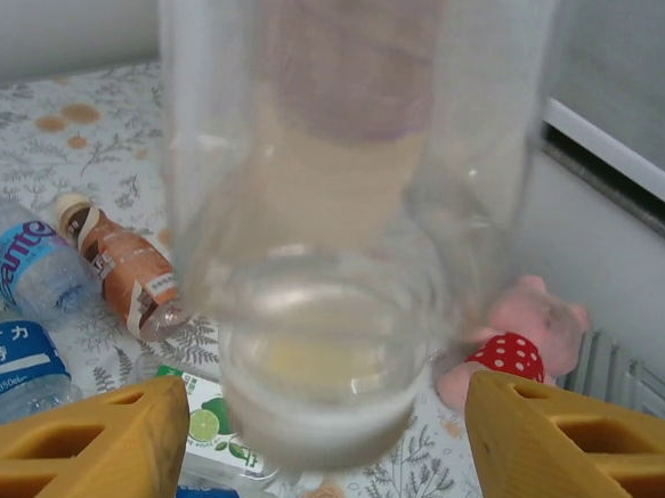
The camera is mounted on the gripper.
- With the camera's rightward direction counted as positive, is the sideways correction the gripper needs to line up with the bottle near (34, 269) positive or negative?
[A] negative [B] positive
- A
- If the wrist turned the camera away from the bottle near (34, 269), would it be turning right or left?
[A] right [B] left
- A
